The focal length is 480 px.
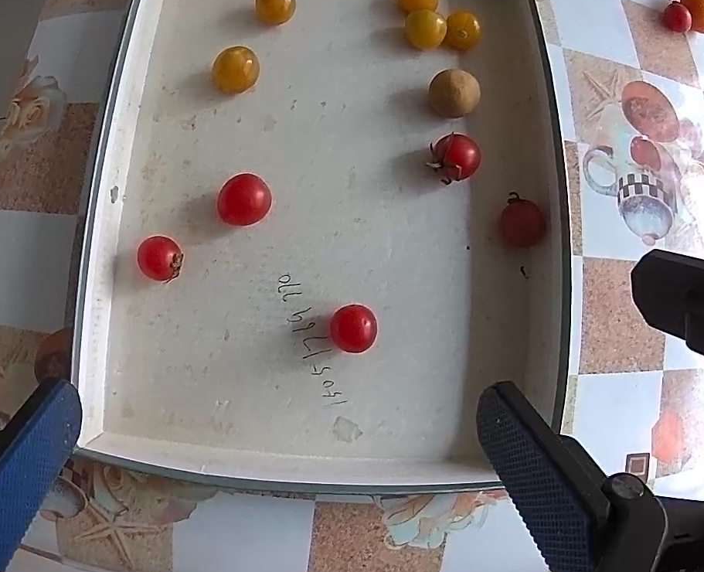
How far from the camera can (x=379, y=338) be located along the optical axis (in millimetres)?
215

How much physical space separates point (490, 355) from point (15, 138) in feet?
0.91

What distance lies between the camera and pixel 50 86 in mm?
213

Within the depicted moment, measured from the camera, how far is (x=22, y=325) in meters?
0.20

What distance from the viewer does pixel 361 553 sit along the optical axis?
206 millimetres

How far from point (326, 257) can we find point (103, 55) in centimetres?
16.9

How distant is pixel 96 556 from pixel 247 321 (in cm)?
15.2

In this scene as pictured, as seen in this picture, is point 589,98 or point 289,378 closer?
point 289,378

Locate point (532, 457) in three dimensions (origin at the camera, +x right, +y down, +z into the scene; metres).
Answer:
(0.037, 0.035, 0.088)

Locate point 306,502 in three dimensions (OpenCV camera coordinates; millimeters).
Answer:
(-18, 100, 205)

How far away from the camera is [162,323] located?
20.6 centimetres

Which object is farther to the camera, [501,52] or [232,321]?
[501,52]

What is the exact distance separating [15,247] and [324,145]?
0.17 m

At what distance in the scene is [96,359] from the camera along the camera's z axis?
0.19 metres

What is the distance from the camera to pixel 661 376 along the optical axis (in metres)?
0.24

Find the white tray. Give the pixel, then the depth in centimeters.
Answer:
(117, 150), 19.7 centimeters

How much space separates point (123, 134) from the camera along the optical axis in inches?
7.89

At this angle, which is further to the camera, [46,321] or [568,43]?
[568,43]
